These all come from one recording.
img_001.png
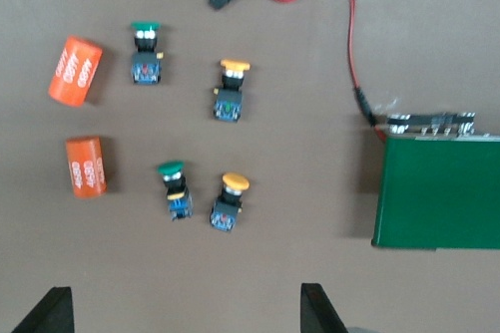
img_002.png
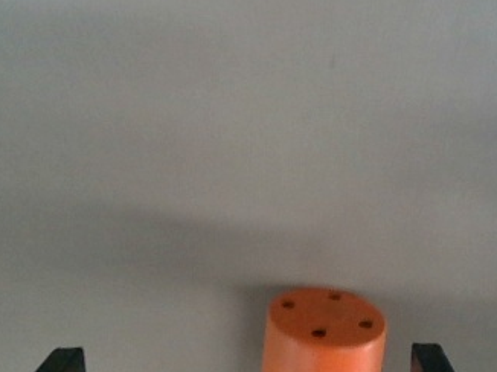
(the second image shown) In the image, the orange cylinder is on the right.
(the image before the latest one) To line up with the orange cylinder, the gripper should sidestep left.
